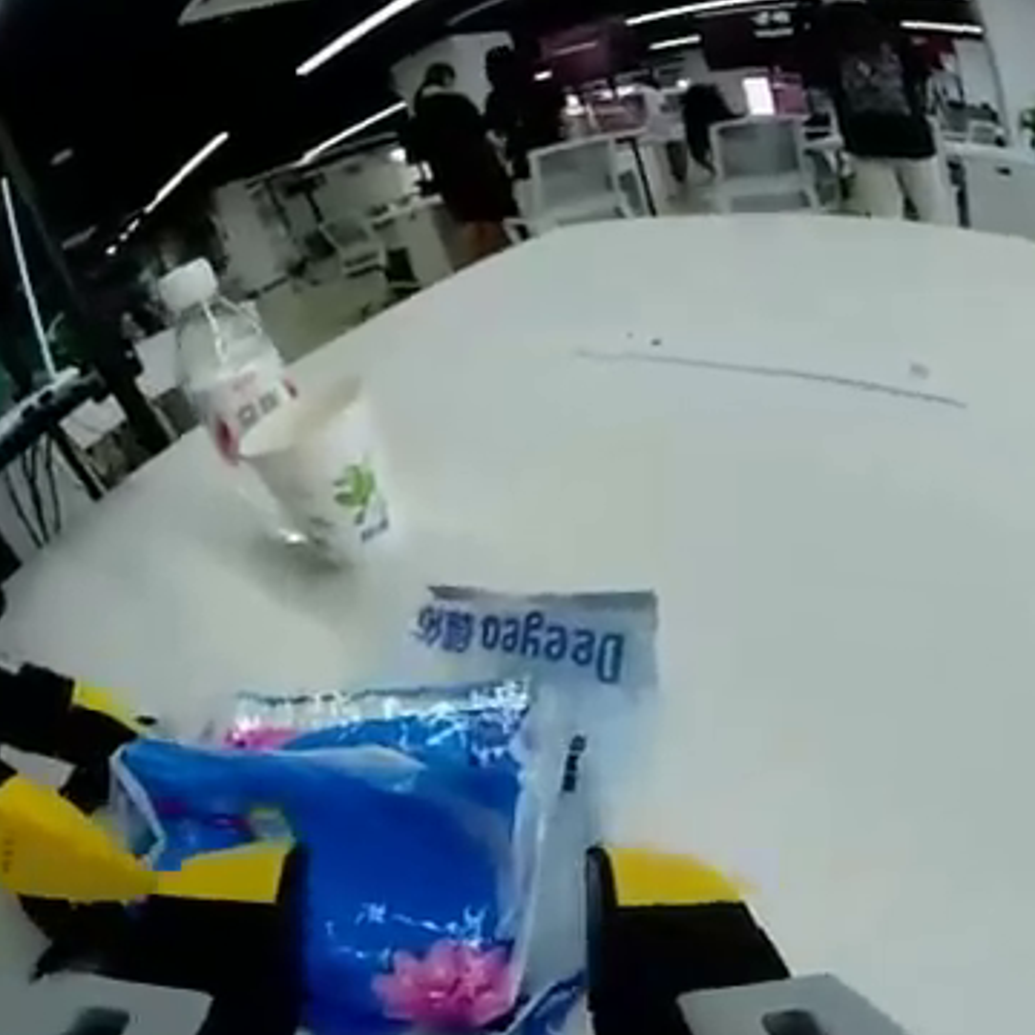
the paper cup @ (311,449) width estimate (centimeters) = 5.7
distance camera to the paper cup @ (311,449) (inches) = 10.7
